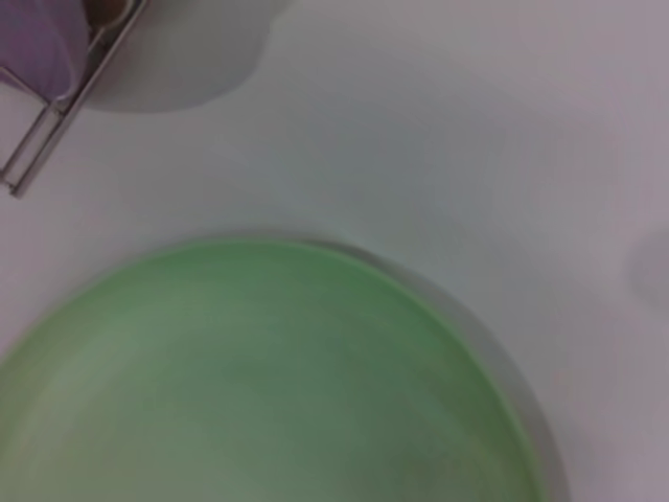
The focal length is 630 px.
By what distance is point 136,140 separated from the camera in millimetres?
266

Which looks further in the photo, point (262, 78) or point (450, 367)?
point (262, 78)

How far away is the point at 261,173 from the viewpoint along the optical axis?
9.88 inches

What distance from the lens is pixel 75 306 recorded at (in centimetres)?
23.6

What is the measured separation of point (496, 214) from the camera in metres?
0.229

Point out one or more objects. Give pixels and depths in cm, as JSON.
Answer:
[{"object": "plate", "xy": [261, 387], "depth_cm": 22.2}]

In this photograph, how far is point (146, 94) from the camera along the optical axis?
27.3 centimetres

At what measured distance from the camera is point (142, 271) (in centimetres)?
23.7

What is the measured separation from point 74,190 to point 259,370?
113mm

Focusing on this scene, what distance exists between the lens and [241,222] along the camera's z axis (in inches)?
9.66

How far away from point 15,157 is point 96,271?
6.8 cm

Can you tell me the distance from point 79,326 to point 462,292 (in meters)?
0.140

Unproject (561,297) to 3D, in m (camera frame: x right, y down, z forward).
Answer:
(0.074, 0.015, 0.215)

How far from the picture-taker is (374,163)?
24.4cm

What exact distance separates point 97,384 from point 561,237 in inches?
6.86

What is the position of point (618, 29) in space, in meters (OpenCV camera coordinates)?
(0.106, -0.085, 0.244)
